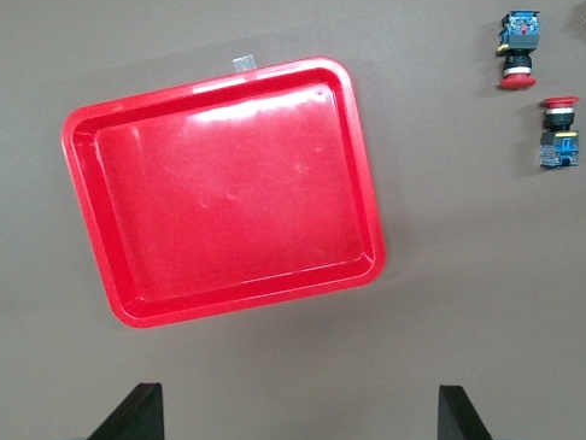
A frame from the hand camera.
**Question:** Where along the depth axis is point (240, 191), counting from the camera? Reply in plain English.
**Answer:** The camera is separated from point (240, 191) by 56.1 centimetres.

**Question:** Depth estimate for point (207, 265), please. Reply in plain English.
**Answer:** In this image, the depth of point (207, 265) is roughly 57.9 centimetres.

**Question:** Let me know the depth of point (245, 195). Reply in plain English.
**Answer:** Looking through the camera, point (245, 195) is about 56.1 centimetres away.

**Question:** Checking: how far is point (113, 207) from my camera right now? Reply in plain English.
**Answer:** The camera sees point (113, 207) at a depth of 57.6 centimetres.

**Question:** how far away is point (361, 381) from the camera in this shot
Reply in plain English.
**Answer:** Along the camera's viewing axis, point (361, 381) is 59.3 centimetres out.

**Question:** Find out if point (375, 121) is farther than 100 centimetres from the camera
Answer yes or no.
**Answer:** no

